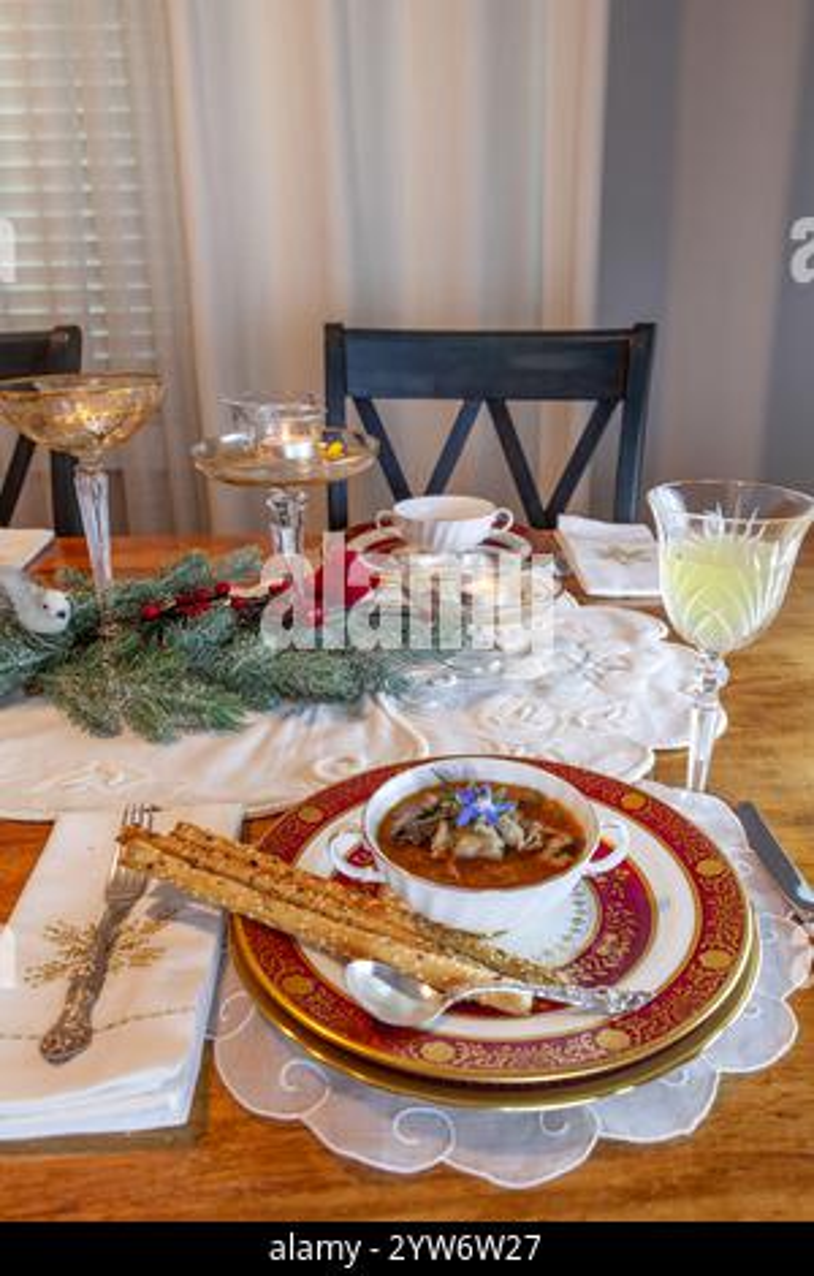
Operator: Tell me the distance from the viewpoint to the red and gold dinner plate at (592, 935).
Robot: About 83.7 cm from the camera.
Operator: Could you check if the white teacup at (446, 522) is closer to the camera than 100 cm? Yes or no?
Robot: no
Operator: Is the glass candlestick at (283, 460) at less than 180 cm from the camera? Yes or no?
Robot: yes
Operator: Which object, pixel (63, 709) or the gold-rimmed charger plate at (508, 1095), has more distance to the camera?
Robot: Pixel (63, 709), I'd say.
